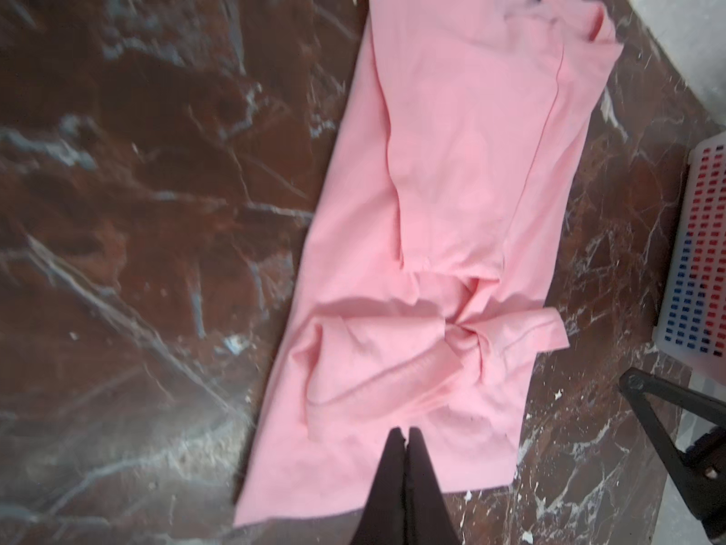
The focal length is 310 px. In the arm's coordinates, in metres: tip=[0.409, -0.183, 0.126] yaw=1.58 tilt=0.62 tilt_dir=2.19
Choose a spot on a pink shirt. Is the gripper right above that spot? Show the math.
Pink shirt: at (420, 328)
Where the gripper would land: (318, 348)
Offset right in the picture ≈ 0.076 m
Offset up in the picture ≈ -0.003 m
Picture right, in the arm's axes = (cos(yaw), sin(yaw)) = (cos(1.58), sin(1.58)) = (-0.009, 1.000)
Picture up, in the arm's axes = (-sin(yaw), cos(yaw)) = (-1.000, -0.009)
Move = offset right × picture right + offset up × picture up = 0.076 × (-0.009, 1.000) + (-0.003) × (-1.000, -0.009) = (0.002, 0.076) m
Goal = tip + move = (0.409, -0.183) + (0.002, 0.076) = (0.411, -0.107) m
Distance to move = √(0.002² + 0.076²) = 0.076 m
Lined up (within 0.02 m)? 0.076 ≥ 0.02, so no
